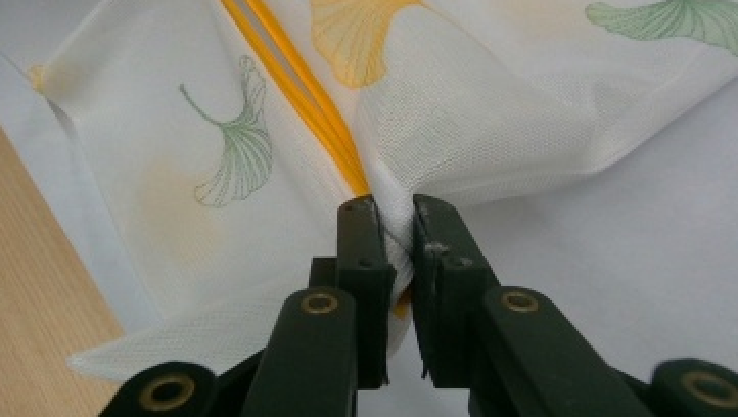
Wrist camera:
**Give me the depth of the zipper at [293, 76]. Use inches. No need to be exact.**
Around 6 in.

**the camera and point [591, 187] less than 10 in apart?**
Yes.

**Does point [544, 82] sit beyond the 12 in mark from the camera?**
No.

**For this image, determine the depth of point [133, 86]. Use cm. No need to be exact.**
20 cm or so.

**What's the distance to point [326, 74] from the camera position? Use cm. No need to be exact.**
I'd estimate 15 cm.

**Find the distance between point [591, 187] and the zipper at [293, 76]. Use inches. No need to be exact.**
Straight line: 4 in.

